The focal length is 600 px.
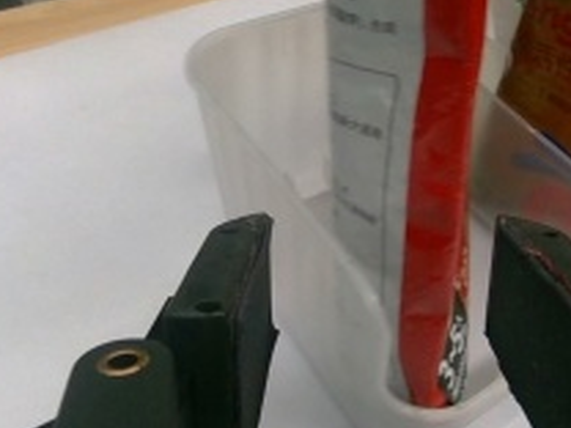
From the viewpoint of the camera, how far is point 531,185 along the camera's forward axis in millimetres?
234

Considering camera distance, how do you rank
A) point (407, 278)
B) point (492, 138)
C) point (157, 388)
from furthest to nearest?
point (492, 138), point (407, 278), point (157, 388)

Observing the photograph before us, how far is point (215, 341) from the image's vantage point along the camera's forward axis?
0.07m

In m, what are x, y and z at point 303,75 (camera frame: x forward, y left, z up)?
(0.244, -0.008, 0.056)

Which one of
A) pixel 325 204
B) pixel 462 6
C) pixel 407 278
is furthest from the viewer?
pixel 325 204

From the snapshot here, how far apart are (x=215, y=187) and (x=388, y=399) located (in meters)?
0.16

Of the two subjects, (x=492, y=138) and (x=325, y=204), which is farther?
(x=325, y=204)

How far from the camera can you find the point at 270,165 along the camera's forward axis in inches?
6.61

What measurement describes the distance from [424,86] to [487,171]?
0.15 m

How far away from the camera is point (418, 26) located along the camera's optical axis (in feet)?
0.37

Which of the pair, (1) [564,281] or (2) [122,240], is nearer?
(1) [564,281]

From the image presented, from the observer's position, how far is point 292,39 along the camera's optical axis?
23.0cm

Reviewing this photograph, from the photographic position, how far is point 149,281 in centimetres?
25.4

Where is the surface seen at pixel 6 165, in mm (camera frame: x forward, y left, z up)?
(298, 134, 23)

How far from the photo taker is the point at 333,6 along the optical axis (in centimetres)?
12.1

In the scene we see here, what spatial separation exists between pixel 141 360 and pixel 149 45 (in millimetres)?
329

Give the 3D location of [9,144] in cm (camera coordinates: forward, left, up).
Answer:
(30.9, 13.8, 3.5)

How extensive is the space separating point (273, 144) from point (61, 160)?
0.11 m

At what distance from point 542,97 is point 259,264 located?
164 millimetres

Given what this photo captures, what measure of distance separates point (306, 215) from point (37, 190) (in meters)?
0.18

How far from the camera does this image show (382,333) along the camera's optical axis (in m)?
0.14

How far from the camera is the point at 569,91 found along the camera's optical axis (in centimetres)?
20.2

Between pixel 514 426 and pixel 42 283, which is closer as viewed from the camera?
pixel 514 426
